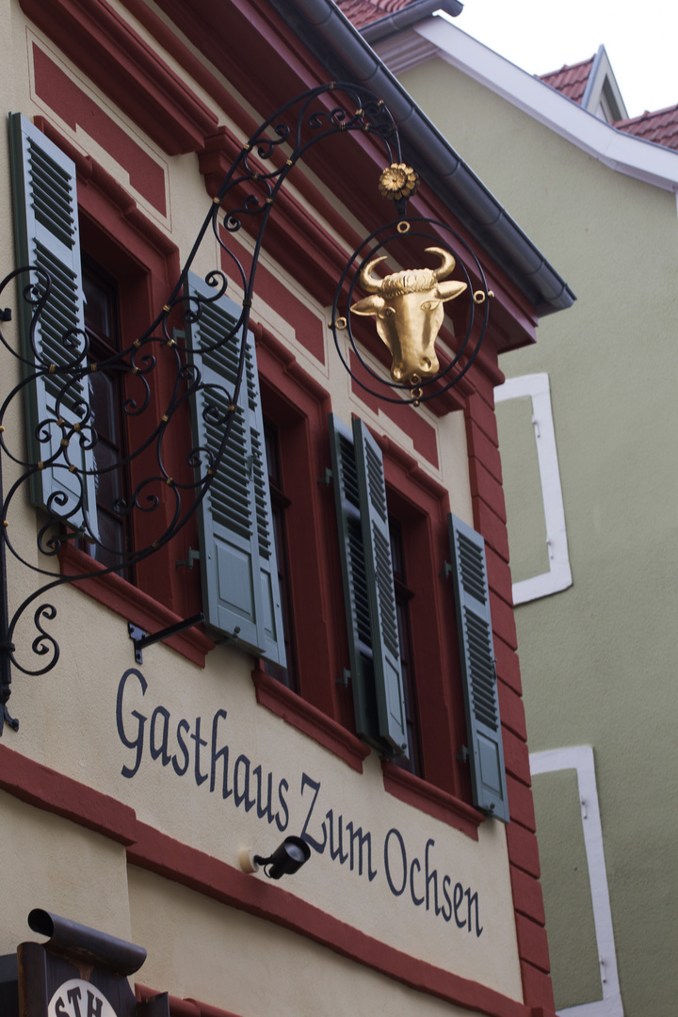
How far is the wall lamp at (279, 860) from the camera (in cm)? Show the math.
Edges: (241, 869), (310, 848)
True size ≈ 29.5 cm
Size in the image = sqrt((310 - 241)^2 + (869 - 848)^2) = 72 px
Focal length ≈ 3570 px
Distance = focal length * true size / size in the image = 3570 * 29.5 / 72 = 1462.7 cm
